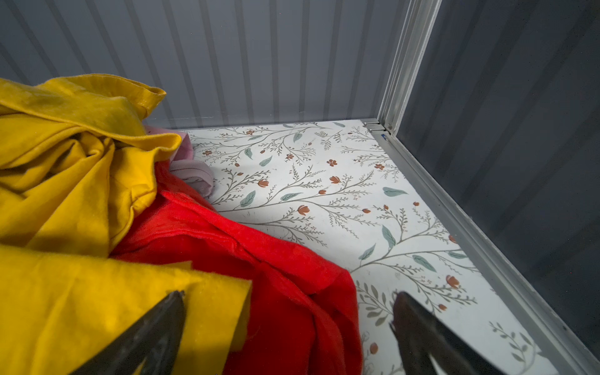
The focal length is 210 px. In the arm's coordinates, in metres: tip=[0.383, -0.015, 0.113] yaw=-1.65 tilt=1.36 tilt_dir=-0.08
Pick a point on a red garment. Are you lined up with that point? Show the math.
Red garment: at (303, 326)
Going straight down, the gripper lands at: (287, 338)
Offset right in the image ≈ 0.010 m
Offset up in the image ≈ 0.008 m
Image right, in the arm's axes = (cos(yaw), sin(yaw)) = (cos(-1.65), sin(-1.65)) = (-0.079, -0.997)
Image up, in the arm's axes = (-sin(yaw), cos(yaw)) = (0.997, -0.079)
Move = offset right * image right + offset up * image up = 0.010 * (-0.079, -0.997) + 0.008 * (0.997, -0.079) = (0.007, -0.011) m
Goal = tip + move = (0.383, -0.015) + (0.007, -0.011) = (0.390, -0.026) m
Distance to move = sqrt(0.007^2 + (-0.011)^2) = 0.013 m
Lined up (within 0.02 m)? 0.013 < 0.02, so yes
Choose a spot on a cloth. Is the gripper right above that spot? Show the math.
Cloth: at (73, 300)
Going straight down, the gripper lands at: (287, 338)
Offset right in the image ≈ -0.089 m
Offset up in the image ≈ -0.002 m
Image right, in the arm's axes = (cos(yaw), sin(yaw)) = (cos(-1.65), sin(-1.65)) = (-0.079, -0.997)
Image up, in the arm's axes = (-sin(yaw), cos(yaw)) = (0.997, -0.079)
Move = offset right * image right + offset up * image up = -0.089 * (-0.079, -0.997) + (-0.002) * (0.997, -0.079) = (0.005, 0.089) m
Goal = tip + move = (0.383, -0.015) + (0.005, 0.089) = (0.388, 0.074) m
Distance to move = sqrt(0.005^2 + 0.089^2) = 0.089 m
Lined up (within 0.02 m)? 0.089 >= 0.02, so no
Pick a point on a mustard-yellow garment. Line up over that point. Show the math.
Mustard-yellow garment: at (80, 154)
Going straight down, the gripper lands at: (287, 338)
Offset right in the image ≈ -0.147 m
Offset up in the image ≈ 0.087 m
Image right, in the arm's axes = (cos(yaw), sin(yaw)) = (cos(-1.65), sin(-1.65)) = (-0.079, -0.997)
Image up, in the arm's axes = (-sin(yaw), cos(yaw)) = (0.997, -0.079)
Move = offset right * image right + offset up * image up = -0.147 * (-0.079, -0.997) + 0.087 * (0.997, -0.079) = (0.098, 0.140) m
Goal = tip + move = (0.383, -0.015) + (0.098, 0.140) = (0.481, 0.125) m
Distance to move = sqrt(0.098^2 + 0.140^2) = 0.171 m
Lined up already (within 0.02 m)? 0.171 >= 0.02, so no
